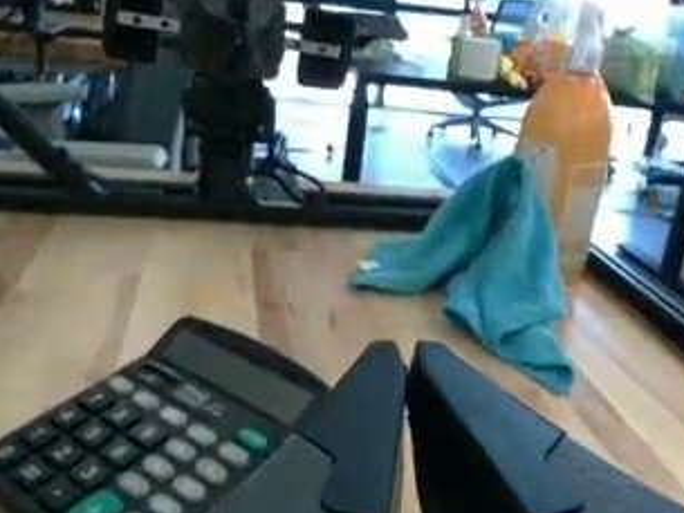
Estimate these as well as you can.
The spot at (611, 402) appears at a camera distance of 19.3 in.
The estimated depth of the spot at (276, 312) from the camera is 22.3 in.
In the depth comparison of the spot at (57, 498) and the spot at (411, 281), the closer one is the spot at (57, 498).
